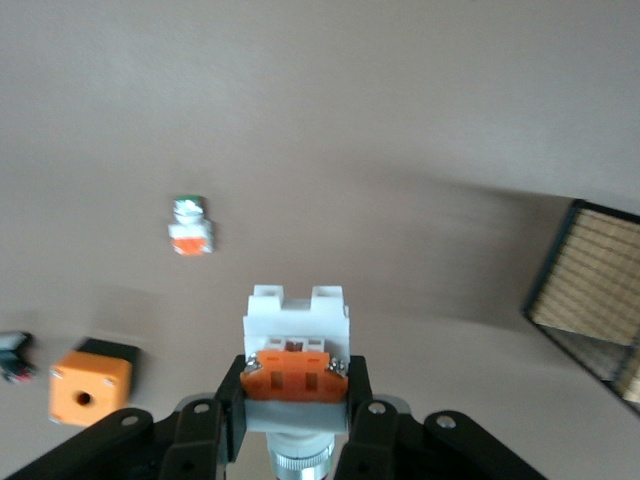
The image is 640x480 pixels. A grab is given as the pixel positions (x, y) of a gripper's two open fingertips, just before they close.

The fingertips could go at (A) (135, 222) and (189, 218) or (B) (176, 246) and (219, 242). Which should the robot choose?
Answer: B

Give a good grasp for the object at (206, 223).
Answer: [[169, 224], [218, 221]]

